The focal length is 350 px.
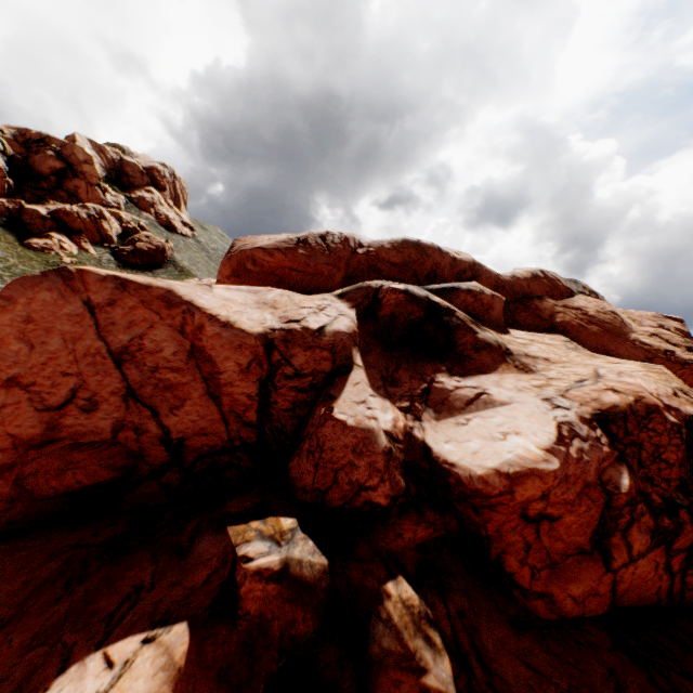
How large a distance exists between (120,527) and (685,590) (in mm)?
23499

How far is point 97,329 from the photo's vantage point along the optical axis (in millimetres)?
16203

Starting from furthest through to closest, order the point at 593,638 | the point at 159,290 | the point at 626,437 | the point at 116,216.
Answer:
the point at 116,216, the point at 159,290, the point at 626,437, the point at 593,638

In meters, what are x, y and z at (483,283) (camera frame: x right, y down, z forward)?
(11.11, -5.14, 28.09)

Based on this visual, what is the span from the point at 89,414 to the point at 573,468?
2050 centimetres

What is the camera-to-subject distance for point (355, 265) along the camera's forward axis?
26.8m

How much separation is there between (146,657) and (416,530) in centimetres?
923

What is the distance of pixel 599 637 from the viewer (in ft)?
39.5

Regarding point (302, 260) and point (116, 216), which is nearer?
point (302, 260)

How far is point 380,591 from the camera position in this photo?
447 inches

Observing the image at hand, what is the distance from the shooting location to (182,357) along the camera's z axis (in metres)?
17.2

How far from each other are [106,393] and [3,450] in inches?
163

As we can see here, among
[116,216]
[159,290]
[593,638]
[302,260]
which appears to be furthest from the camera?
[116,216]

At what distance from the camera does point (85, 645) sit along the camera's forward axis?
9992 millimetres

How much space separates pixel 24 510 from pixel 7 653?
6.49 metres

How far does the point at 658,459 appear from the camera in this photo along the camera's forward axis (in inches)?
562

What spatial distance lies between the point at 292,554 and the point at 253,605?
1.95 metres

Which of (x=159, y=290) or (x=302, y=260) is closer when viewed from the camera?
(x=159, y=290)

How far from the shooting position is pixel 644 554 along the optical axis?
43.3 ft

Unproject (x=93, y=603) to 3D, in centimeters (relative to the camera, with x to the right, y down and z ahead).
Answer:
(-805, 819, 1103)

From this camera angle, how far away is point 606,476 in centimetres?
1371

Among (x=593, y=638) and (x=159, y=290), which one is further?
(x=159, y=290)

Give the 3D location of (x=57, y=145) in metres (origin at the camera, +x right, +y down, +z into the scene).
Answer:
(-49.45, -34.42, 59.38)
